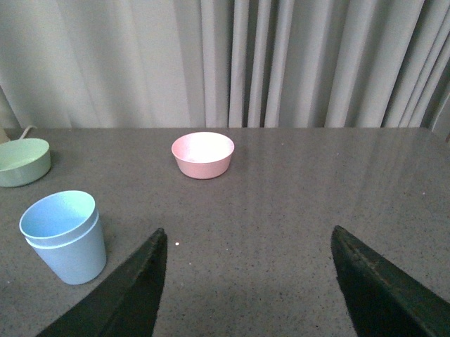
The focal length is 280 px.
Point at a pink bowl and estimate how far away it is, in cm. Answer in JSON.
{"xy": [202, 154], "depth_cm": 59.6}
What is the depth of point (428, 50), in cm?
59.2
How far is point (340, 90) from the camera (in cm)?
67.4
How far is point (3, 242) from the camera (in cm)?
39.8
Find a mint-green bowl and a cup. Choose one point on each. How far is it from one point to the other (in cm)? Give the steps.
Mint-green bowl: at (16, 168), depth: about 48.8 cm
Cup: at (61, 225), depth: about 34.9 cm
Gap across the image: about 17.7 cm
Depth gap = 48.8 - 34.9 = 13.9 cm
Total distance = sqrt(gap across the image^2 + depth gap^2) = sqrt(17.7^2 + 13.9^2) = 22.5 cm
